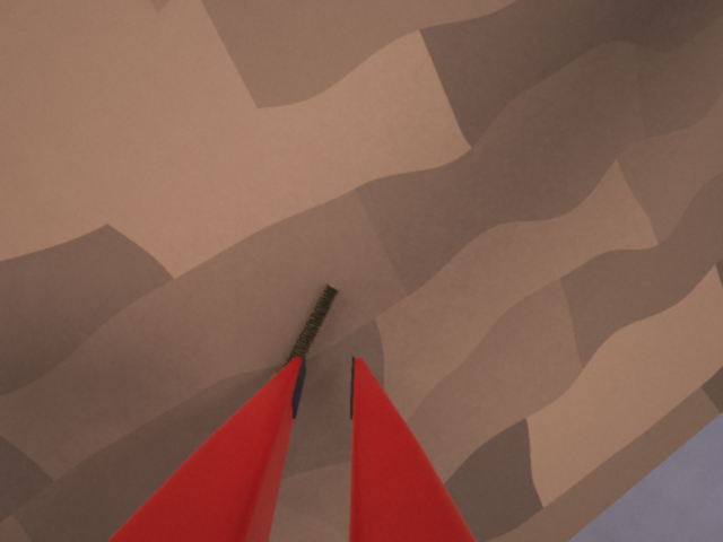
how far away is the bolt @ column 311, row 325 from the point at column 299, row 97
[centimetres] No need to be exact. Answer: 8
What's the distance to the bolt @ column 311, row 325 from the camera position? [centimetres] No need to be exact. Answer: 15
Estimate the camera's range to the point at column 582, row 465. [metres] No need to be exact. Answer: 0.21
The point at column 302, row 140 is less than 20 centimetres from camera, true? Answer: yes
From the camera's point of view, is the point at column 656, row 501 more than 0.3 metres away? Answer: yes
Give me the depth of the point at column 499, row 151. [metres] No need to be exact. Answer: 0.17
